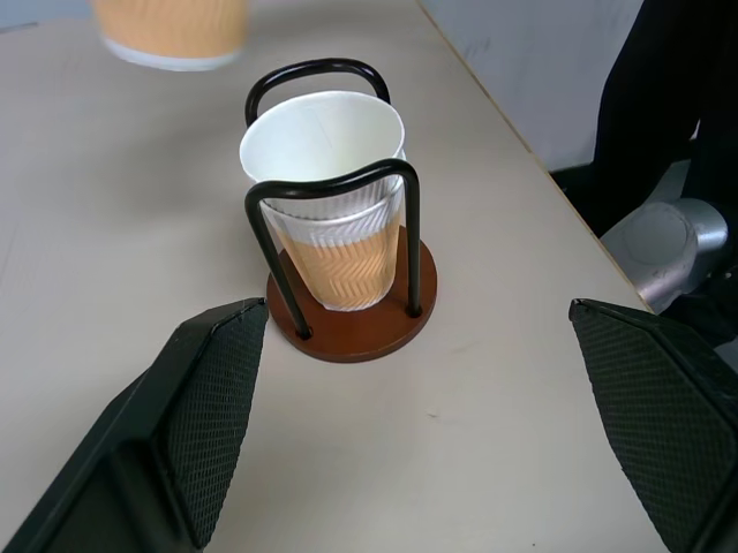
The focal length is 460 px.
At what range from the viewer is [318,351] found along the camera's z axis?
0.842ft

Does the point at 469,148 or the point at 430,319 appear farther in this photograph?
the point at 469,148

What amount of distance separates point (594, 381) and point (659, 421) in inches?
0.86

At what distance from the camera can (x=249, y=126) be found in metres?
0.233

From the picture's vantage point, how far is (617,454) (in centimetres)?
8.6

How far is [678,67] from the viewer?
671mm

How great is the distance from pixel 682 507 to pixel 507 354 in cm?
19.6

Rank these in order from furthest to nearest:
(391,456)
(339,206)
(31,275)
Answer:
(31,275), (391,456), (339,206)

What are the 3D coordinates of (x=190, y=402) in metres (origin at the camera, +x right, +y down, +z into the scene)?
(-0.026, 0.018, 0.066)

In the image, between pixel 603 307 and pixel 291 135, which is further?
pixel 291 135

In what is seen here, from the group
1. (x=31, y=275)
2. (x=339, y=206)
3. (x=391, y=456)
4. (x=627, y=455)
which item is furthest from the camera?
(x=31, y=275)

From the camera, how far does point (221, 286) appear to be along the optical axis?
0.301 metres

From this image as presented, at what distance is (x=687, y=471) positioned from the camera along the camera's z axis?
0.066m

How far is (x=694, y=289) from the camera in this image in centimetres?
47.6

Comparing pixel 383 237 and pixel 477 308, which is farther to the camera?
pixel 477 308

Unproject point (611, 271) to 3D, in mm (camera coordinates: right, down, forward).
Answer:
(152, -4, 283)

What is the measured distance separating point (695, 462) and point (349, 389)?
20.7cm

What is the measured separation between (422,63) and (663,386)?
0.419 m

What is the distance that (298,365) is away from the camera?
0.886ft

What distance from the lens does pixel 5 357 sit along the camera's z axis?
291 mm

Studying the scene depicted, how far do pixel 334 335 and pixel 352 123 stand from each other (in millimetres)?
116

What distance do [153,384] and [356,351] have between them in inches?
7.60

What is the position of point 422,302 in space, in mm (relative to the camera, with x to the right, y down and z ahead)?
(31, 14, 268)
